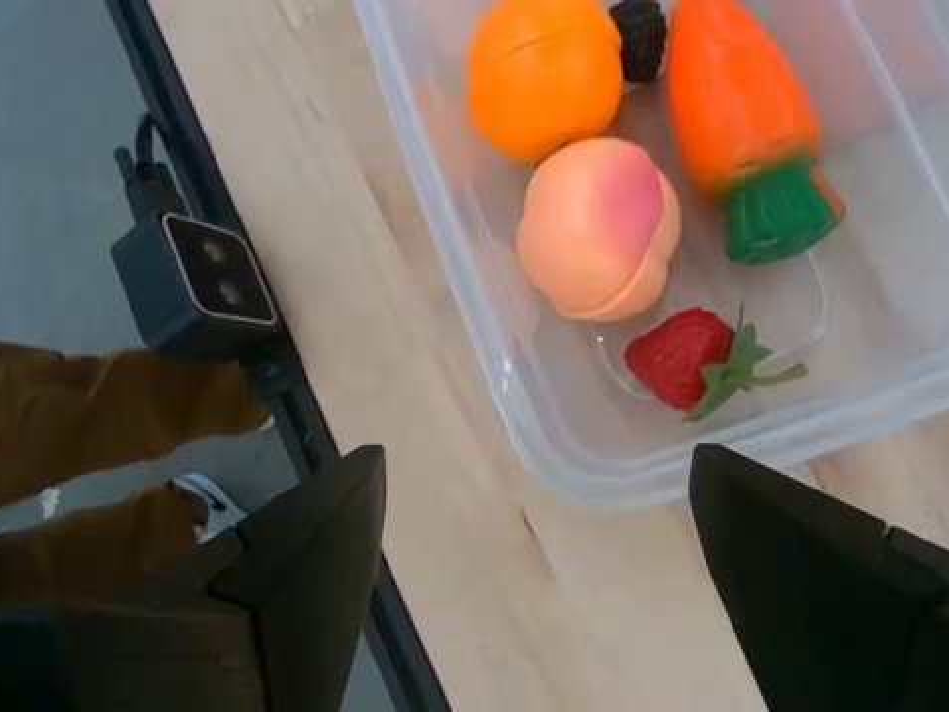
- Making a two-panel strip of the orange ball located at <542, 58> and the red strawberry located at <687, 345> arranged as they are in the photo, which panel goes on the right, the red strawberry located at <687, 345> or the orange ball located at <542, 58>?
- The red strawberry.
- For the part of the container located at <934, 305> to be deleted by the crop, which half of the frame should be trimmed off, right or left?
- Right.
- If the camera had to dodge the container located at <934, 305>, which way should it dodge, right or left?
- Left.
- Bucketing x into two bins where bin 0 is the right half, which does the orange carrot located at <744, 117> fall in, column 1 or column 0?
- Column 0.
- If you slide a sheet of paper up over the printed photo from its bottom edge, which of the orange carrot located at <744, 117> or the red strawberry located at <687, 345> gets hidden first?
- The red strawberry.
